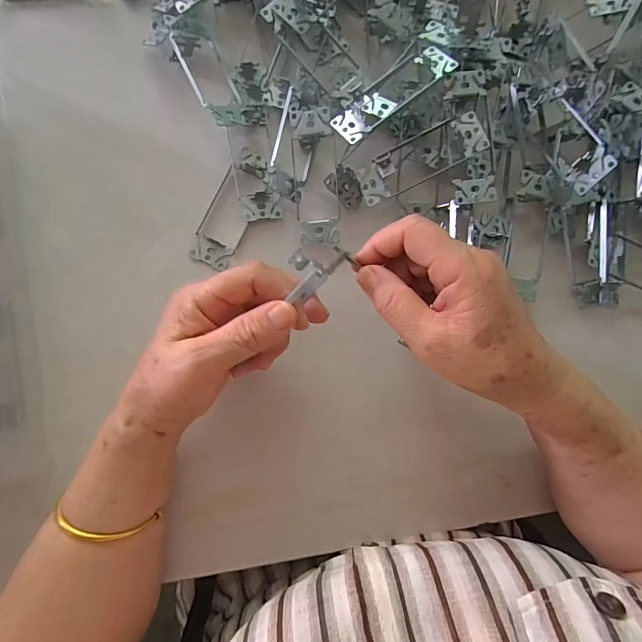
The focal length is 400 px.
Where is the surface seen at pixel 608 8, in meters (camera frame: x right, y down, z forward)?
(0.247, -0.268, 0.344)

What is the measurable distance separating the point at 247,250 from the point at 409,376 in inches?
6.91

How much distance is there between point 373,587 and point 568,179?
1.109ft

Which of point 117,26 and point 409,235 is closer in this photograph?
point 409,235

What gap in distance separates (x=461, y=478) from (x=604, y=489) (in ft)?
0.33

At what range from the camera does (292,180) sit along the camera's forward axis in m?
0.33

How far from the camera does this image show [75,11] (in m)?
0.34

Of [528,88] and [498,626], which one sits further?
[528,88]

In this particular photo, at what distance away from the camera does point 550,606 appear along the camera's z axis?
8.08 inches

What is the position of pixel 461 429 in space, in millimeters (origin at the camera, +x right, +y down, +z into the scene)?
(119, 92, 339)

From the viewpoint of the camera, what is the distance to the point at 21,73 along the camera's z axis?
33.1cm

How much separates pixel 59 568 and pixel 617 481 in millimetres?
362

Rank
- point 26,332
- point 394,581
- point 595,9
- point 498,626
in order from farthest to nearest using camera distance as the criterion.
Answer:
point 595,9 > point 26,332 > point 394,581 > point 498,626

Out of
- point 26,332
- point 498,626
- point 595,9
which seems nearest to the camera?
point 498,626

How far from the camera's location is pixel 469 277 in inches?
8.78

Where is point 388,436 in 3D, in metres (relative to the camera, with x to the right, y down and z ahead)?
(0.057, 0.097, 0.338)

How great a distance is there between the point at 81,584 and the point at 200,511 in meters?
0.09

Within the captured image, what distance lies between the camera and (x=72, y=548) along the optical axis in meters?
0.25

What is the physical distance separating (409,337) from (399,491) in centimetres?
16.2

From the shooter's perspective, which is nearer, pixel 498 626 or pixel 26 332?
pixel 498 626

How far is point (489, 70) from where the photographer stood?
1.109 feet

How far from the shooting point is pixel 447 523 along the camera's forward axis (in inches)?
13.04

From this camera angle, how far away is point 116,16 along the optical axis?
345 mm
